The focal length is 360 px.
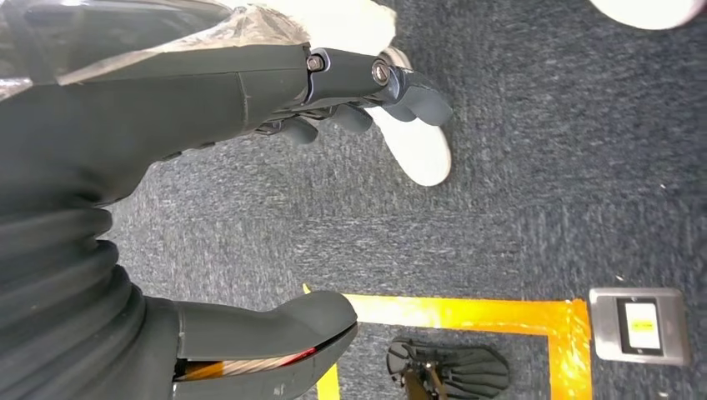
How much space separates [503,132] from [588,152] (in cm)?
13.3

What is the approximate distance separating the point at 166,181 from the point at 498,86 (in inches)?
34.34

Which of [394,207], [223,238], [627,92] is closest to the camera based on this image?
[627,92]

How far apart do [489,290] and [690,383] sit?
308mm

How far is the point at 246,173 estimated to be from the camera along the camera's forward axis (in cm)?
87.8

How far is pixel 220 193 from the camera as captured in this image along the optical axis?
917 millimetres

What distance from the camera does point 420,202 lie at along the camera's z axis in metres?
0.70

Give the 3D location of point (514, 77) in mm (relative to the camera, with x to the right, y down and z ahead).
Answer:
(274, -214, 612)

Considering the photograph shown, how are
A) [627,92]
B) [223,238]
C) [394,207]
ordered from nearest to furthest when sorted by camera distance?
[627,92], [394,207], [223,238]

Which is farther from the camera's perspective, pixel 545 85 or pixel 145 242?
pixel 145 242

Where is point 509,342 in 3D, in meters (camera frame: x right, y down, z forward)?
(0.280, 0.252, 0.646)

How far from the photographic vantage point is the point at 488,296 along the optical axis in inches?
25.90

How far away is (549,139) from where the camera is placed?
0.60 m

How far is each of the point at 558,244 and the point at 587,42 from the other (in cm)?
32.7

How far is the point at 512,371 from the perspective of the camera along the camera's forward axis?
2.119ft

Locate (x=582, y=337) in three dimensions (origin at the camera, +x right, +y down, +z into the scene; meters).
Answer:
(0.379, 0.223, 0.593)

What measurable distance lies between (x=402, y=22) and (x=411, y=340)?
2.043 ft

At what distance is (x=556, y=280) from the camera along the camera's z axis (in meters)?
0.61

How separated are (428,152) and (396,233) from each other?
176 mm

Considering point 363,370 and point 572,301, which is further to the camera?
point 363,370

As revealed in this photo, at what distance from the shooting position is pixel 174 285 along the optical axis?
3.333 ft

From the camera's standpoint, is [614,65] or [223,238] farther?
[223,238]

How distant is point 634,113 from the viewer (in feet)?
1.79
